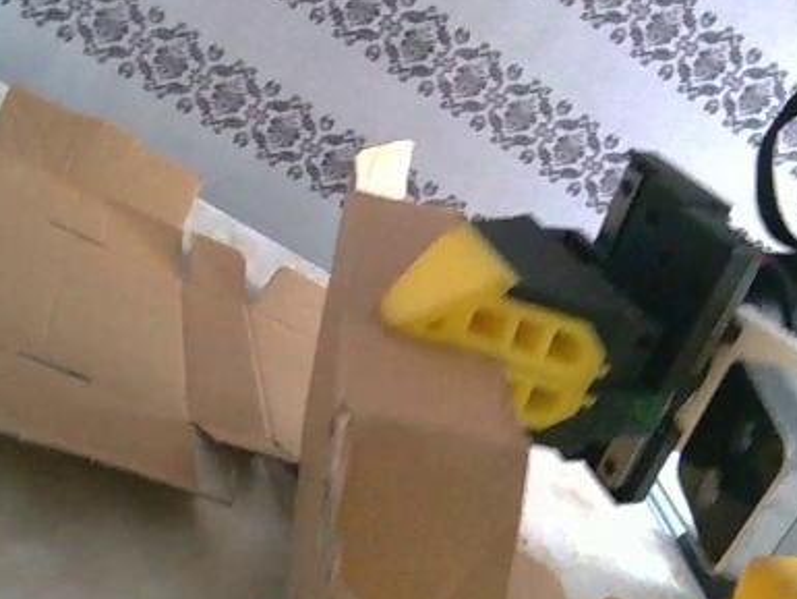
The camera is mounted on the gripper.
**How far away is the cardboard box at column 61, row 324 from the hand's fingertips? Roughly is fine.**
Approximately 0.37 meters.

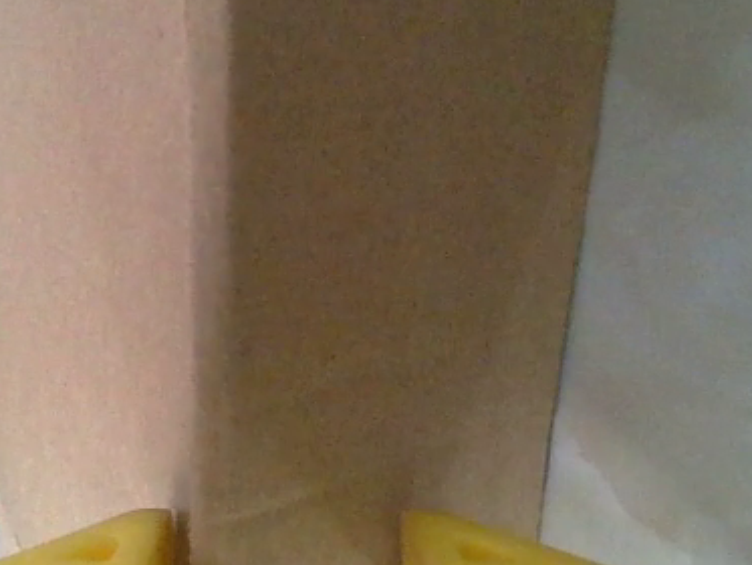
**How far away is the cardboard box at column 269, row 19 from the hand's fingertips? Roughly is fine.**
Approximately 0.06 meters.

